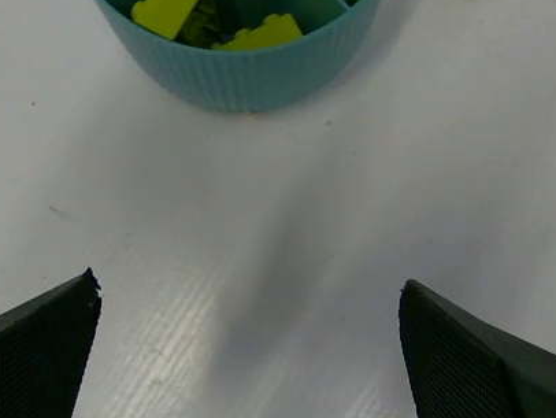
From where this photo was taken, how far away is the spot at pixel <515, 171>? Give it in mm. Estimated at 304 millimeters.
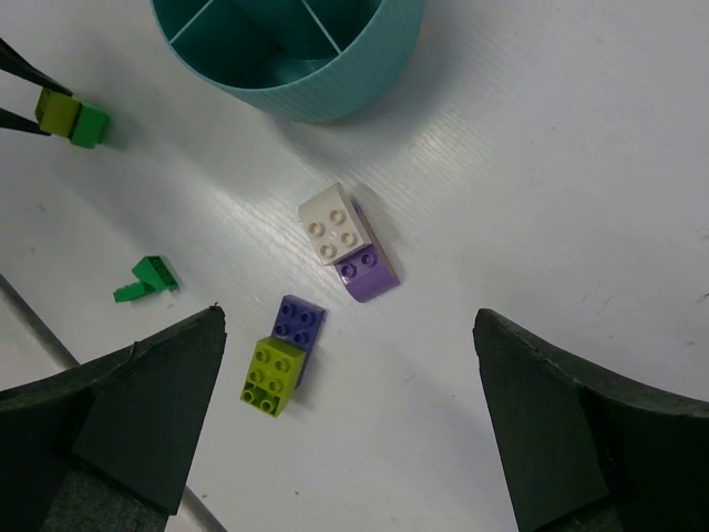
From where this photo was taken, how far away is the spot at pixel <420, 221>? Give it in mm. Estimated at 301 millimeters.
